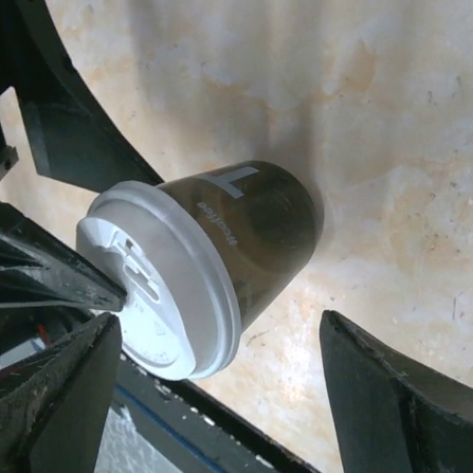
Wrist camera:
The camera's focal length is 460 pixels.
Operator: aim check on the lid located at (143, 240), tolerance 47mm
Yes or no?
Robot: yes
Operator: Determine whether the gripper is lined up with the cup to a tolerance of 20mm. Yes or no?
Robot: yes
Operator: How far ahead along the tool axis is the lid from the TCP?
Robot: The fingertips would come level with the lid after a forward move of 30mm.
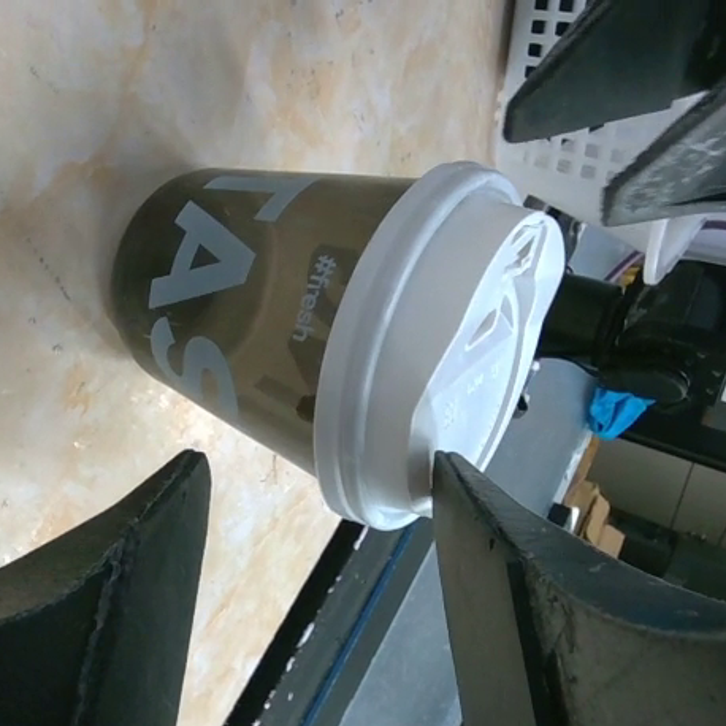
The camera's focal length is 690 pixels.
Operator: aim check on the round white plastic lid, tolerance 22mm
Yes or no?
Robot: no
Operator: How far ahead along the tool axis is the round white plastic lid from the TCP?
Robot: The fingertips would come level with the round white plastic lid after a forward move of 16mm.
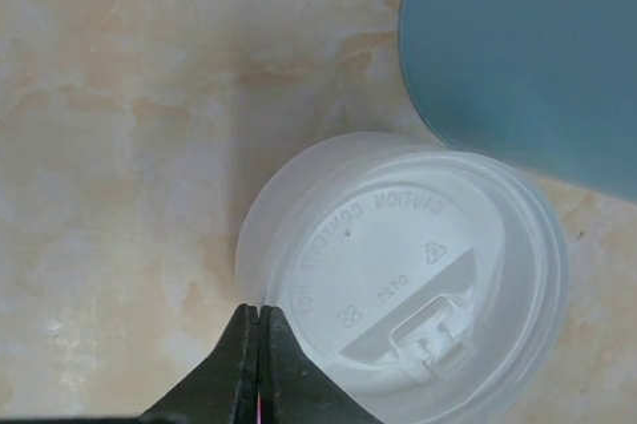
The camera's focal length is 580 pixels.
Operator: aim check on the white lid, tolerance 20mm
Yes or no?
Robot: no
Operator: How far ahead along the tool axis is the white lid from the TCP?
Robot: The fingertips would come level with the white lid after a forward move of 25mm.
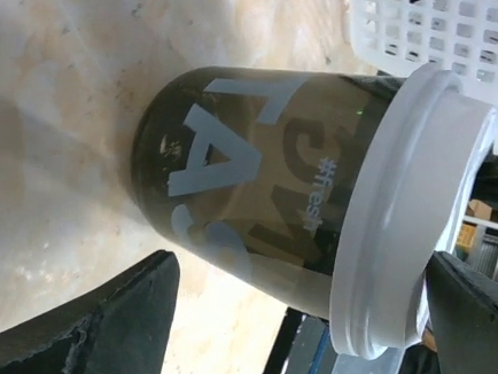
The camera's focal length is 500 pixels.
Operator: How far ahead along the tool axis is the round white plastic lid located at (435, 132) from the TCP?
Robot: The fingertips would come level with the round white plastic lid after a forward move of 6mm.
